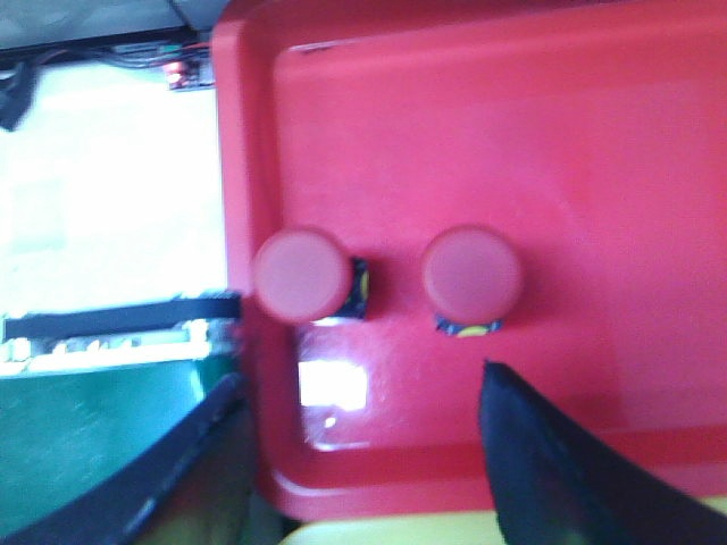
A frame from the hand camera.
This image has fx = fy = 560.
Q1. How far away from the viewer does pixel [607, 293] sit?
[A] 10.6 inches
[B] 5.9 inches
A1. [A]

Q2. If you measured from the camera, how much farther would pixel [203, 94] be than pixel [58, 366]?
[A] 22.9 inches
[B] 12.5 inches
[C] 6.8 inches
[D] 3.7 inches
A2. [D]

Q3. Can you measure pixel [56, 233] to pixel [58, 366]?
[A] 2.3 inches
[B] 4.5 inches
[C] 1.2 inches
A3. [B]

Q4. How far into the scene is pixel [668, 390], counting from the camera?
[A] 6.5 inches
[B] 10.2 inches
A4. [B]

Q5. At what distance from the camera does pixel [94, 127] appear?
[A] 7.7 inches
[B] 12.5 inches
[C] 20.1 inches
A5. [B]

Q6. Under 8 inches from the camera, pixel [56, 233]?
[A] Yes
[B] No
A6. [B]

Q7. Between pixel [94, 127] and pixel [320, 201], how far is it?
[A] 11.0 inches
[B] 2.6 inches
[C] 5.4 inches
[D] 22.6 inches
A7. [C]

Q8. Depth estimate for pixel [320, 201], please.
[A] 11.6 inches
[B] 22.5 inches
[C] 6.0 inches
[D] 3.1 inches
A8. [A]

